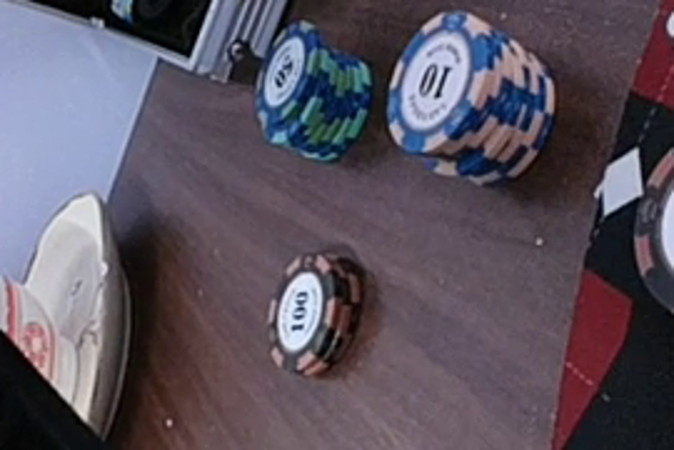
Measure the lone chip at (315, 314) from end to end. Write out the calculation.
Real size: about 4.0 cm
Opposite edges: (297, 370), (335, 254)
Size in pixels = sqrt((335 - 297)^2 + (370 - 254)^2) = 122 px
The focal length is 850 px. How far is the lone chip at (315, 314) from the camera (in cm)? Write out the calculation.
Distance = focal length * real size / size in pixels = 850 * 4.0 / 122 = 27.9 cm
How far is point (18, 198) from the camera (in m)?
0.590
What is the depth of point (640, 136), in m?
0.176
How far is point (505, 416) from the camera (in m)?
0.201
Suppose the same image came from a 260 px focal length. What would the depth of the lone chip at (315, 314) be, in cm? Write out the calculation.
Distance = focal length * real size / size in pixels = 260 * 4.0 / 122 = 8.5 cm
